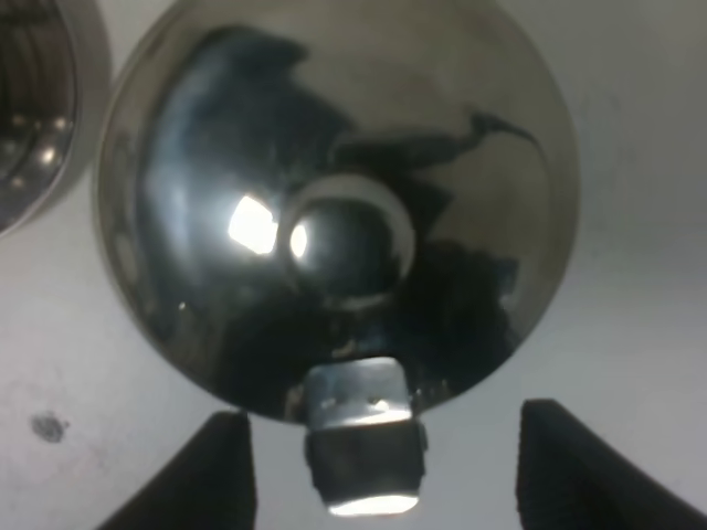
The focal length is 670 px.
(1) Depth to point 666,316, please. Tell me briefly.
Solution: Point 666,316 sits about 21.8 cm away.
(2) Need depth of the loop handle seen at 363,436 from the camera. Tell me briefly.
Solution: The loop handle seen at 363,436 sits about 11.1 cm away.
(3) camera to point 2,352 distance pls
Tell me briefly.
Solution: 21.1 cm, roughly.
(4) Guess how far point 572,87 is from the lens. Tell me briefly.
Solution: Its depth is about 20.7 cm.
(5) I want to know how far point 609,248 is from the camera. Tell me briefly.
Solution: Somewhere near 21.5 cm.
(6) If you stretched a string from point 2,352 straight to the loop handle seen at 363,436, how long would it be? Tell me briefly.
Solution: Around 14.9 cm, point to point.
